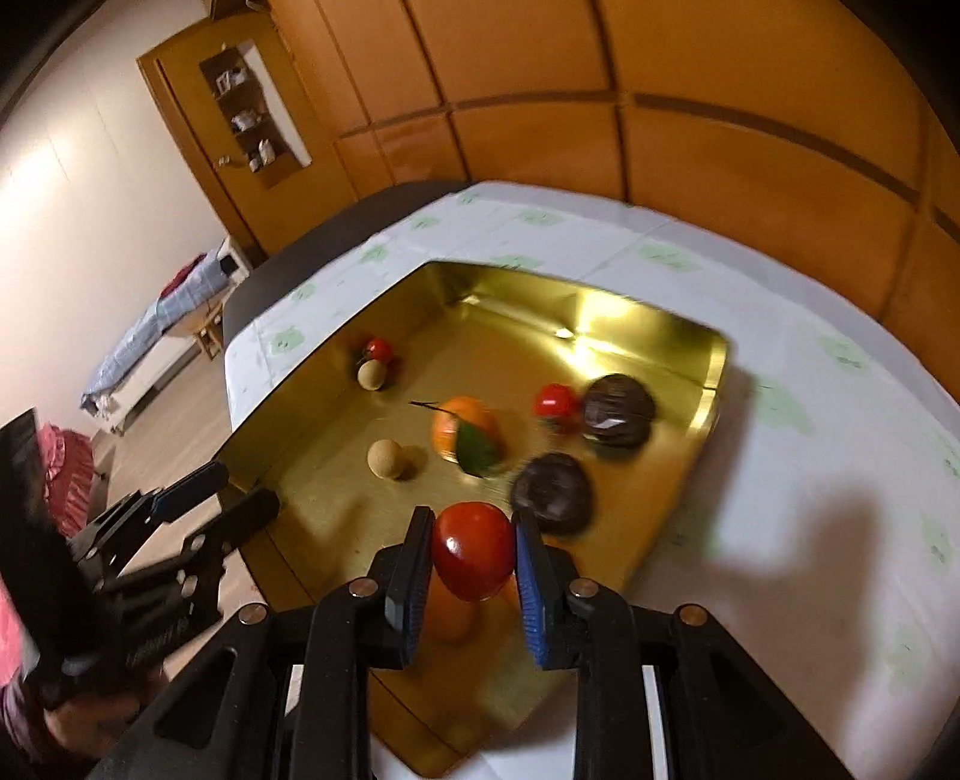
Does the red tomato @ (474,543) fail to be nearer the camera than the beige ball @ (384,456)?
A. yes
B. no
B. no
Is `depth(the red tomato @ (474,543)) - depth(the beige ball)` positive or negative?
A. negative
B. positive
A. negative
